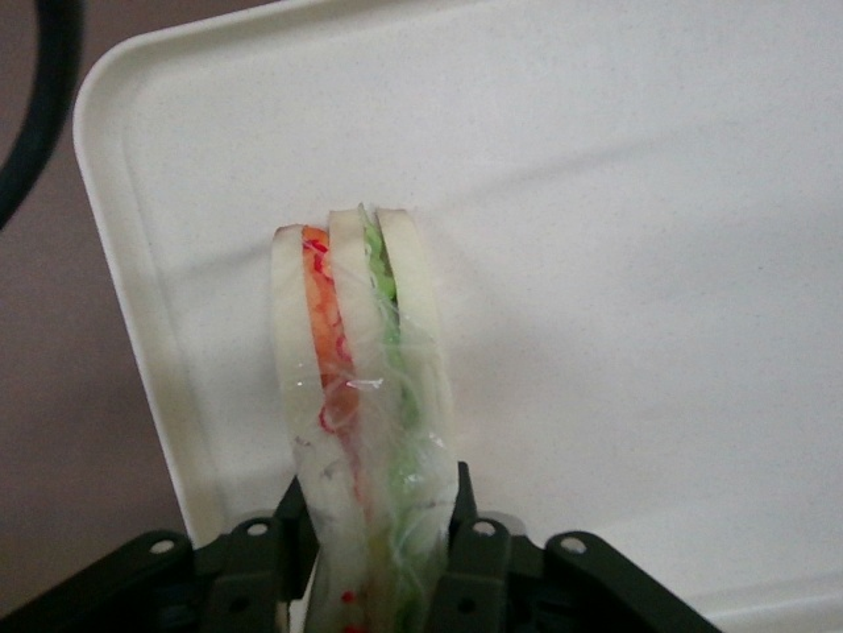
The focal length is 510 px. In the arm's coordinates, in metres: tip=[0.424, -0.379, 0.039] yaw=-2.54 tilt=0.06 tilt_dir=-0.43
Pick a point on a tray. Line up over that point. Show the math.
Tray: at (632, 264)
Where the gripper would land: (387, 487)
Offset right in the picture ≈ 0.089 m
Offset up in the picture ≈ 0.070 m
Picture right, in the arm's axes = (cos(yaw), sin(yaw)) = (cos(-2.54), sin(-2.54)) = (-0.824, -0.566)
Picture up, in the arm's axes = (-sin(yaw), cos(yaw)) = (0.566, -0.824)
Move = offset right · picture right + offset up · picture up = 0.089 · (-0.824, -0.566) + 0.070 · (0.566, -0.824) = (-0.034, -0.108) m
Target = tip + move = (0.424, -0.379) + (-0.034, -0.108) = (0.390, -0.487) m
Distance to move = √((-0.034)² + (-0.108)²) = 0.113 m
Lined up before moving (within 0.02 m)? 0.113 ≥ 0.02, so no
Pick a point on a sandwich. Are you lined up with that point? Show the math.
Sandwich: at (356, 384)
Where the gripper would land: (387, 487)
Offset right in the picture ≈ -0.004 m
Offset up in the picture ≈ 0.040 m
Picture right, in the arm's axes = (cos(yaw), sin(yaw)) = (cos(-2.54), sin(-2.54)) = (-0.824, -0.566)
Picture up, in the arm's axes = (-sin(yaw), cos(yaw)) = (0.566, -0.824)
Move = offset right · picture right + offset up · picture up = -0.004 · (-0.824, -0.566) + 0.040 · (0.566, -0.824) = (0.026, -0.031) m
Target = tip + move = (0.424, -0.379) + (0.026, -0.031) = (0.450, -0.410) m
Distance to move = √(0.026² + (-0.031)²) = 0.040 m
Lined up (within 0.02 m)? 0.040 ≥ 0.02, so no
